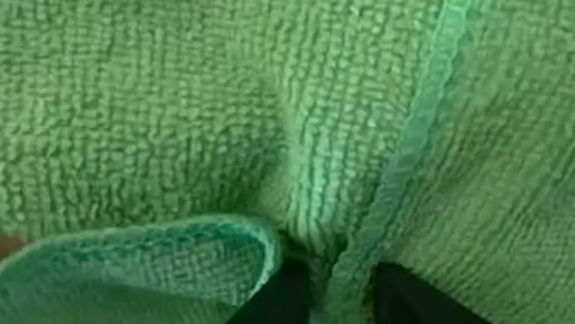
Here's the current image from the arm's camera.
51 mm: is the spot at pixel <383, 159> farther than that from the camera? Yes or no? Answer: yes
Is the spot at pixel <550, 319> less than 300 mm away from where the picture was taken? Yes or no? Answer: yes
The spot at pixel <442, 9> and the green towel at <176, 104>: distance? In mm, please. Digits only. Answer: 52
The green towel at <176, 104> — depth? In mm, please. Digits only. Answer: 97
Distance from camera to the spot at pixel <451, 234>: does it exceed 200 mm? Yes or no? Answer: no
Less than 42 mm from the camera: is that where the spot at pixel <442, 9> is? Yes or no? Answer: no
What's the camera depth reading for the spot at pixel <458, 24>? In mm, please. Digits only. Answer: 104
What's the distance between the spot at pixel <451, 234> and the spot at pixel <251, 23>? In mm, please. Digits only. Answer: 56
